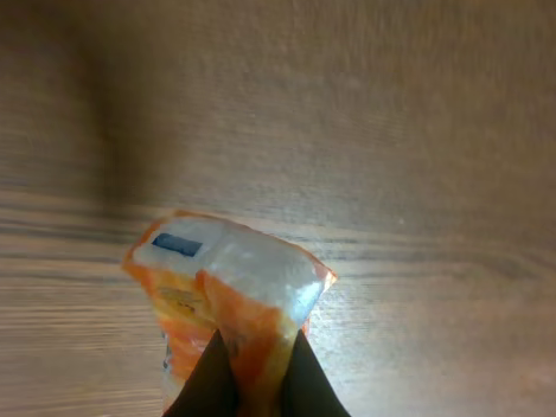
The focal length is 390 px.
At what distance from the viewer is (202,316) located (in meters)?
0.093

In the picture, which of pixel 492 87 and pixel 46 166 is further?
pixel 492 87

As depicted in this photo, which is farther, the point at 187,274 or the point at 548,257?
the point at 548,257

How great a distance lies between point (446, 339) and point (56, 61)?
0.260 metres

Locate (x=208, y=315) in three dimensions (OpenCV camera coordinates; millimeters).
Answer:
(-17, 26, 91)

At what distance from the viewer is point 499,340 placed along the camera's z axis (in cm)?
27.2

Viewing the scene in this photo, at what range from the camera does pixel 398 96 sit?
0.179 metres

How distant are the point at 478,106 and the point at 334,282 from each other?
0.372 ft

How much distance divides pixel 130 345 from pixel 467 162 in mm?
191

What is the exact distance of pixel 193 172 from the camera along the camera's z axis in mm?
158

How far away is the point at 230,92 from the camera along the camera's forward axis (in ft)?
0.498

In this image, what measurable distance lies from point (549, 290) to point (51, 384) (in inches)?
12.00

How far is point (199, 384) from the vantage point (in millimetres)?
65

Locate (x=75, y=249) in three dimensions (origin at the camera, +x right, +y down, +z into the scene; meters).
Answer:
(-0.083, 0.017, 0.151)

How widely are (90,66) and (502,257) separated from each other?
0.799 ft

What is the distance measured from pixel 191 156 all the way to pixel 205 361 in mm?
99

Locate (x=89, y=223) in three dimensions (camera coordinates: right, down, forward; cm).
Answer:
(-7.6, 0.6, 15.0)

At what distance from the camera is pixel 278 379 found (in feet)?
0.245

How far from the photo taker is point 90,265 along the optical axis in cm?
15.6

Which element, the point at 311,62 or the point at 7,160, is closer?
the point at 7,160

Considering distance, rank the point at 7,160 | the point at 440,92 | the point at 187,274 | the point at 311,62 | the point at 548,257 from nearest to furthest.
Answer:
1. the point at 187,274
2. the point at 7,160
3. the point at 311,62
4. the point at 440,92
5. the point at 548,257

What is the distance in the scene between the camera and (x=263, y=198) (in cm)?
17.2

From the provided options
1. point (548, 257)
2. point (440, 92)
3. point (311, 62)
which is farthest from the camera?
point (548, 257)
